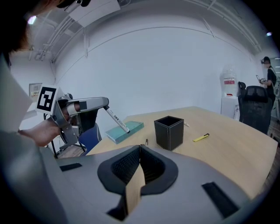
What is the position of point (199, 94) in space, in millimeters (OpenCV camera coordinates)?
(874, -249, 762)

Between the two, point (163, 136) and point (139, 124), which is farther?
point (139, 124)

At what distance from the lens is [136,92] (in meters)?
0.896

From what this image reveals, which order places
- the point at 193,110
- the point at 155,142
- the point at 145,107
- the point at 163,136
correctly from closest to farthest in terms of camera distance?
the point at 163,136 < the point at 155,142 < the point at 193,110 < the point at 145,107

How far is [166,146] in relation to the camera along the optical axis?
22.5 centimetres

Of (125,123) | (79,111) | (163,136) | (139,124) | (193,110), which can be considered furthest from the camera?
(193,110)

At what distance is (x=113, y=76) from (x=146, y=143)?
1.001m

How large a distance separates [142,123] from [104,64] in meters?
1.101

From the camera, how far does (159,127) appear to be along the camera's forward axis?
9.57 inches

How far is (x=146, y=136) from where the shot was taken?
1.214 ft

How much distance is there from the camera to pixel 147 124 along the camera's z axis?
0.532 metres

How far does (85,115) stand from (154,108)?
2.739 ft

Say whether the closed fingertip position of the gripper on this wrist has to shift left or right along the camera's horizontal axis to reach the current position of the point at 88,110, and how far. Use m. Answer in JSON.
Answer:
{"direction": "left", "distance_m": 0.119}

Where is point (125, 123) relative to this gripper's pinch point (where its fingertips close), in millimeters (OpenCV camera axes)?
(-115, 48, 440)

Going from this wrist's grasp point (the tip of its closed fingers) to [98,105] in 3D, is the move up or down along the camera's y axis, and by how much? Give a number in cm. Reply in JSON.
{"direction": "up", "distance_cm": 6.7}

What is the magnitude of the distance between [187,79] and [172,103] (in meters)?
0.403

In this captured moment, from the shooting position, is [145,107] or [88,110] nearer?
[88,110]

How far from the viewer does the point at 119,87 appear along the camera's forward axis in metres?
0.914

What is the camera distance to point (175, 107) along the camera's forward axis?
865 millimetres

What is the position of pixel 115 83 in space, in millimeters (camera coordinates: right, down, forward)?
(-371, -416, 908)

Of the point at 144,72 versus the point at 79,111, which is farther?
the point at 144,72

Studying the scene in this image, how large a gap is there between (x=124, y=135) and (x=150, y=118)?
1.178 feet

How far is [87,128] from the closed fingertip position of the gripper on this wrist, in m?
0.177

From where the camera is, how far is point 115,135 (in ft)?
1.226

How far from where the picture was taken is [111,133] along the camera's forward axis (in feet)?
1.350

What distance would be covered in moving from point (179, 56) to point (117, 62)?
2.990ft

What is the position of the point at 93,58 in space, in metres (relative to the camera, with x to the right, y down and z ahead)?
(-0.838, -0.948, 0.846)
